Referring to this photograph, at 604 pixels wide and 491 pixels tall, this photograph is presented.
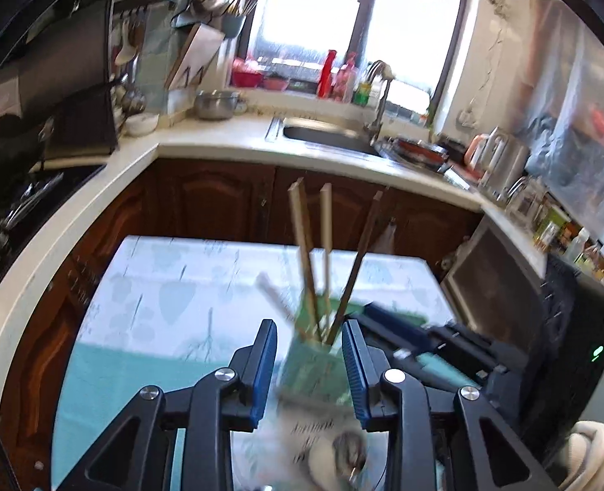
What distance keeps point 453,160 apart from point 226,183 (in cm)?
101.8

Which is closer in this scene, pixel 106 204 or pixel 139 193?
pixel 106 204

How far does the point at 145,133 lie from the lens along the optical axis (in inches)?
24.77

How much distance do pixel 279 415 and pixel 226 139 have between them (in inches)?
26.22

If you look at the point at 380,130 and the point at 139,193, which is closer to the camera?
the point at 139,193

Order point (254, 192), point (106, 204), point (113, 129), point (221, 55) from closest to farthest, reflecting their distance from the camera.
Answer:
point (106, 204), point (113, 129), point (254, 192), point (221, 55)

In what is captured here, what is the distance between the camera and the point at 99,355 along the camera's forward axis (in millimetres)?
240

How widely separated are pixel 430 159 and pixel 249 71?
83.8 cm

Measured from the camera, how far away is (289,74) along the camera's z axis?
1056mm

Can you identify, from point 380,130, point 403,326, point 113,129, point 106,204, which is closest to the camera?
point 403,326

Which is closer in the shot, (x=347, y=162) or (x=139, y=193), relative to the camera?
(x=139, y=193)

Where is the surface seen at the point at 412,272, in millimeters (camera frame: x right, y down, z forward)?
(235, 56, 507)

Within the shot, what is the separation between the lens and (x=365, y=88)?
3.275 feet

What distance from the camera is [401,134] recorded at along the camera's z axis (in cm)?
111.2

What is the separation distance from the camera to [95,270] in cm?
38.6

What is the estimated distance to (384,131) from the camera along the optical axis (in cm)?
110.1

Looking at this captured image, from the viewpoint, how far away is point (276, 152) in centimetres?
63.0

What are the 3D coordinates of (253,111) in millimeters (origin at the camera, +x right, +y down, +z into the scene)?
(-217, -603, 1016)

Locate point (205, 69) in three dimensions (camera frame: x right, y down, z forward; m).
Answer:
(-0.376, -0.699, 0.775)

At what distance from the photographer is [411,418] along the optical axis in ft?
0.174

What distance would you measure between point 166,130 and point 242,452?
2.779 feet

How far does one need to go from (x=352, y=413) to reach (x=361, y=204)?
594 millimetres

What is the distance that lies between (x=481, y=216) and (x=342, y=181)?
21.71 inches
